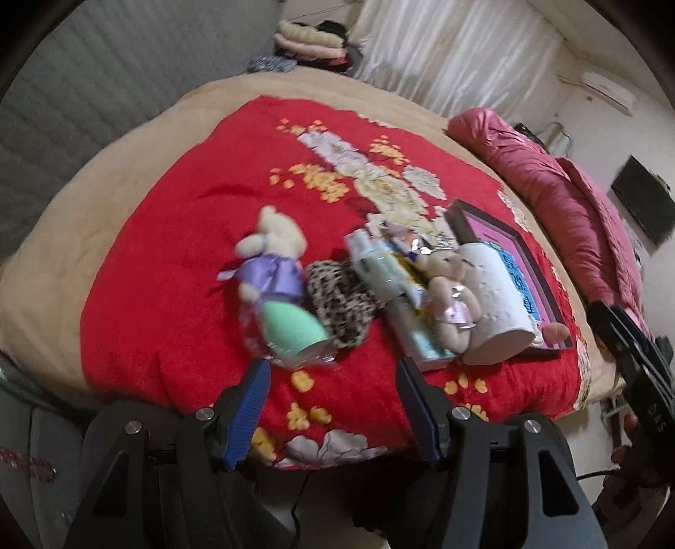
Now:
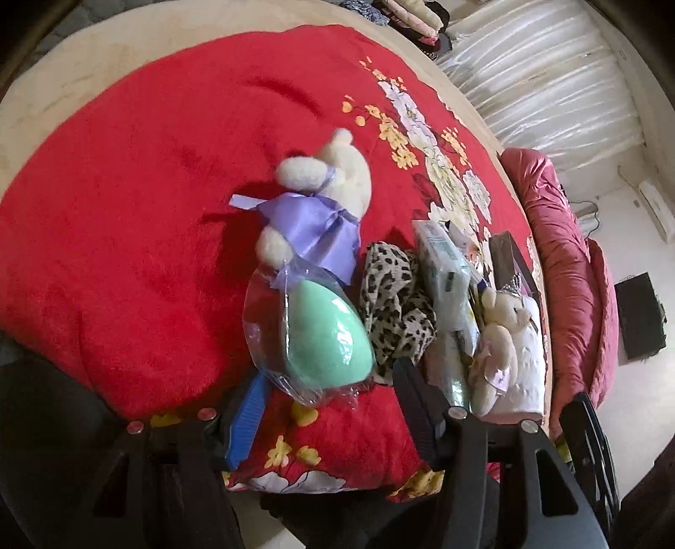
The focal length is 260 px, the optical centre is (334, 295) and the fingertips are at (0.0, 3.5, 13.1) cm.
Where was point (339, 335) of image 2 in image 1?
[298, 326]
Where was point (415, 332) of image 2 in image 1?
[354, 306]
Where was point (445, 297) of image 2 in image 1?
[370, 276]
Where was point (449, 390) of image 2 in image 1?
[414, 340]
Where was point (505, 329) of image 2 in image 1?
[441, 277]
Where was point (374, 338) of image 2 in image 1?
[332, 321]
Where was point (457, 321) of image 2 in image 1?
[395, 288]
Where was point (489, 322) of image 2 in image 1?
[429, 278]
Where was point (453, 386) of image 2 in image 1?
[416, 336]
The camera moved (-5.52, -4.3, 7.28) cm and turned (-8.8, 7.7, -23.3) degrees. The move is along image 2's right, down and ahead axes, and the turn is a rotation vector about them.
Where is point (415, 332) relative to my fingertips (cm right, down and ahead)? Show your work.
Match in image 1: (354, 306)
Lens distortion: small
Corrected for the turn = (354, 306) rotated by (8.8, -7.7, 23.3) degrees = (322, 267)
Parallax in x = 322 - 415 = -93 px
Pixels from centre = 322 - 334 = -12 px
Depth = (focal length × move right - pixels from centre × move ahead) / parallax = (260 × (-5.52) - (-12) × 7.28) / (-93) = (-1435.2 - (-87.36)) / (-93) = -1347.84 / (-93) = 14.5 cm
Right of the camera ≈ 4.7 cm
Down from the camera ≈ 2.2 cm
Offset = (right, down, depth) - fingertips = (4.7, 2.2, 14.5) - (0.0, 3.5, 13.1) = (4.7, -1.3, 1.4) cm
Between the fingers? no
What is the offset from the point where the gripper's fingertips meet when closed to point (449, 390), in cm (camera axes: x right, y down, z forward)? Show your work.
Match in image 1: (414, 340)
Lens distortion: too large to triangulate
Depth ≈ 16.3 cm
Right of the camera ≈ 8.1 cm
Down from the camera ≈ 6.7 cm
Offset = (right, down, depth) - fingertips = (8.1, 6.7, 16.3) - (0.0, 3.5, 13.1) = (8.1, 3.2, 3.2) cm
Between the fingers? no
